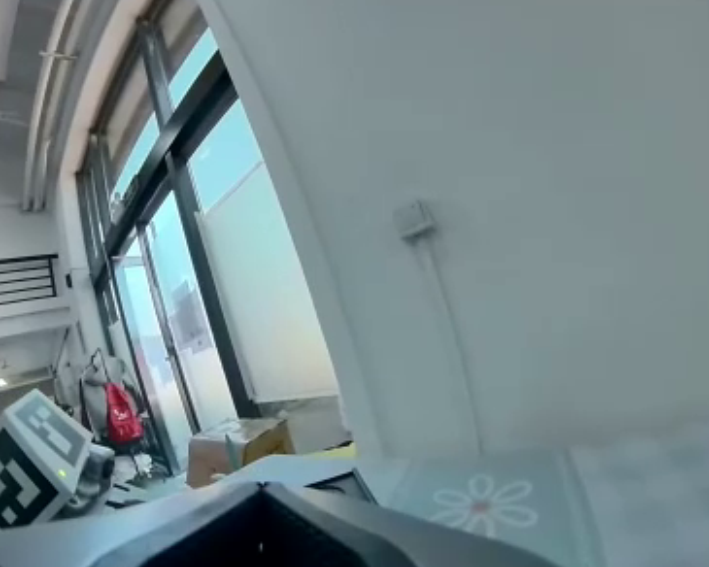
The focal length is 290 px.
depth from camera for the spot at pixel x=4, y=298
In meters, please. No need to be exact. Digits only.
2.29

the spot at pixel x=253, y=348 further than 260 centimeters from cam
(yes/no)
no

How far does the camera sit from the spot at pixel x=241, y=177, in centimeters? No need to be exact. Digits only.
153

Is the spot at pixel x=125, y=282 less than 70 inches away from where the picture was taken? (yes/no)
no

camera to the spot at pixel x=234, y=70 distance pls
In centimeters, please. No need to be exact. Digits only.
104

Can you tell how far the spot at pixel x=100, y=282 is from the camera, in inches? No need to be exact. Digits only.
108

